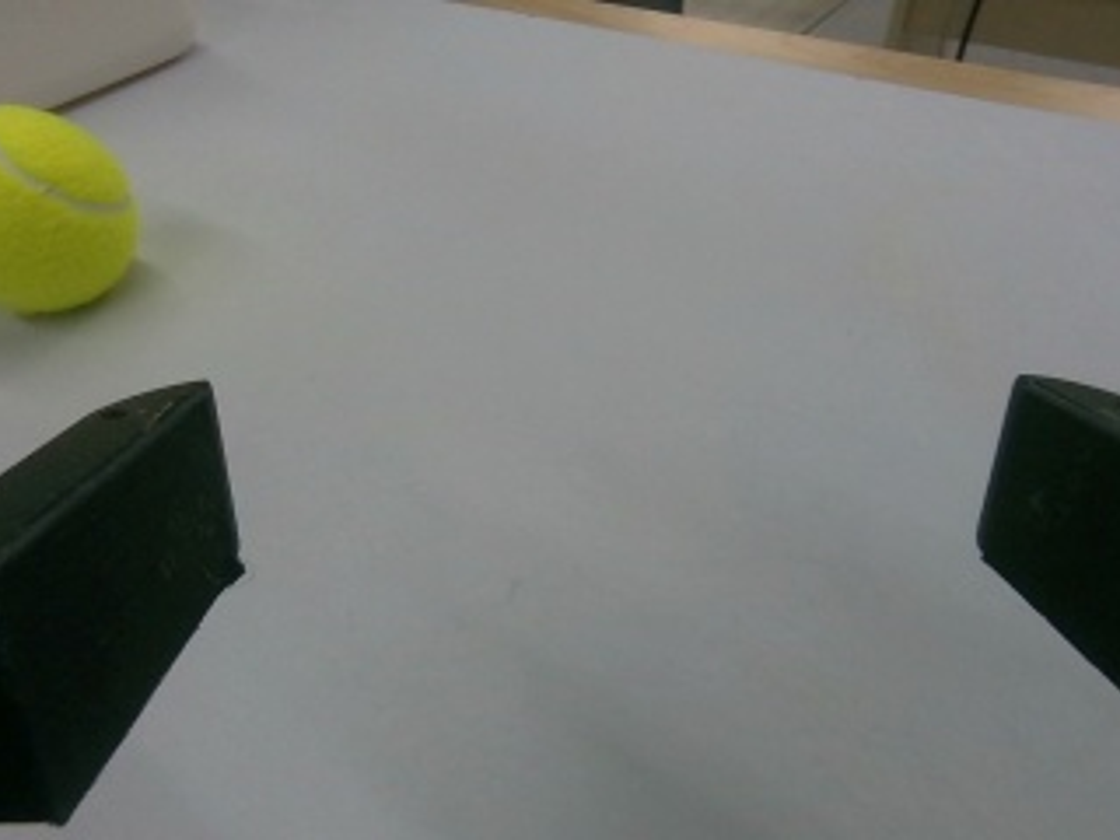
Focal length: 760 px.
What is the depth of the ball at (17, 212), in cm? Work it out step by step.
True span: about 6.4 cm
Endpoints: (17, 106), (17, 313)
Span in pixels = 313 - 106 = 207 px
Distance from the camera = focal length * true span / span in pixels = 760 * 6.4 / 207 = 23.5 cm
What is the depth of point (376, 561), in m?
0.189
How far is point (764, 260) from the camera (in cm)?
27.3
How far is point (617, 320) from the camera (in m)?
0.253
